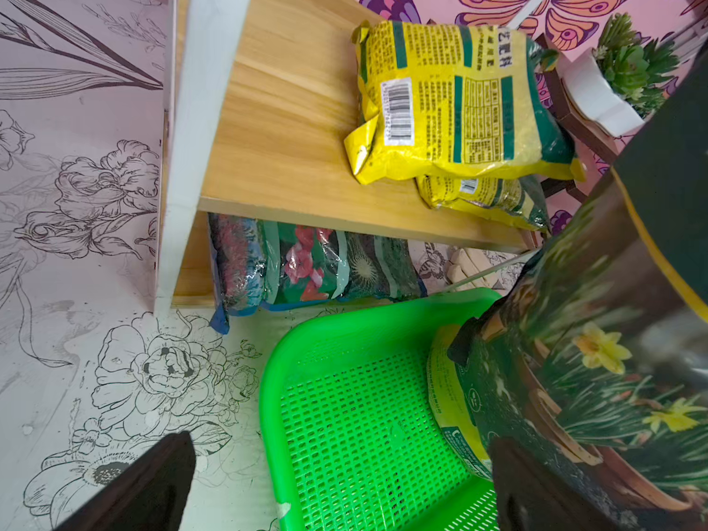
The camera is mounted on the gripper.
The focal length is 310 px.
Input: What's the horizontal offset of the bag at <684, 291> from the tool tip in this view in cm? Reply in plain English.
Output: 16.6 centimeters right to line up with the bag at <684, 291>.
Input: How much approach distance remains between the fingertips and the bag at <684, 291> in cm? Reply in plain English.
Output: 7.0 centimeters from the fingertips.
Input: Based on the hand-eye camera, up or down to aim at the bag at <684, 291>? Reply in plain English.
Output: Head up to aim at the bag at <684, 291>.
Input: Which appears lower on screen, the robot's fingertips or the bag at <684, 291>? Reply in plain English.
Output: The robot's fingertips are lower in the picture.
